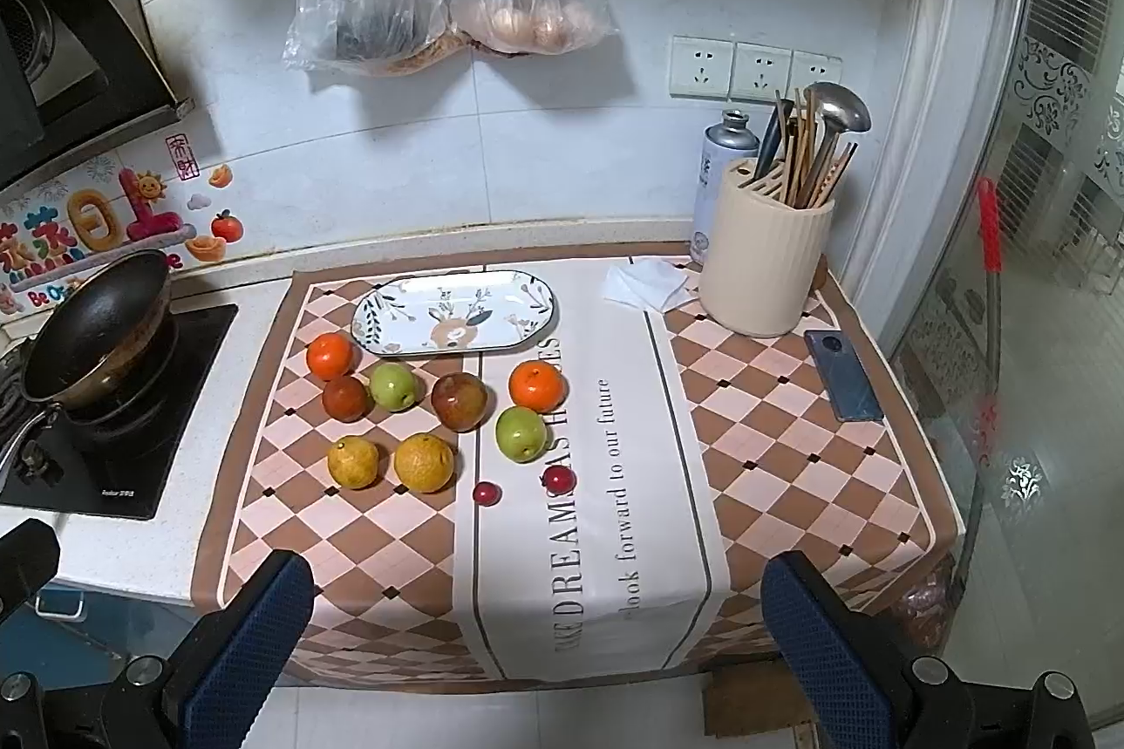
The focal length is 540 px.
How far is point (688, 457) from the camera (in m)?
0.582
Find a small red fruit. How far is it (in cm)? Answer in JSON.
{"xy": [557, 478], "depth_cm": 55.7}
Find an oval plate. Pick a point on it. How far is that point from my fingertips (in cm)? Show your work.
Where the fingertips would meet: pixel (541, 548), depth ≈ 12.9 cm
Oval plate: pixel (460, 313), depth ≈ 74.2 cm
Forward = object depth - fingertip depth = 74.2 - 12.9 = 61.3 cm
Right of the fingertips ≈ -10.6 cm
Down from the fingertips ≈ -15.6 cm
Total distance = √(forward² + right² + down²) = √(61.3² + (-10.6)² + (-15.6)²) = 64.1 cm
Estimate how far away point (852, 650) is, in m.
0.071
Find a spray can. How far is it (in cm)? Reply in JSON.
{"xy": [726, 143], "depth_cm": 64.1}
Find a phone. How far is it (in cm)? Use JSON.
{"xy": [843, 376], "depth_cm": 63.7}
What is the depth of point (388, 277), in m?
0.821
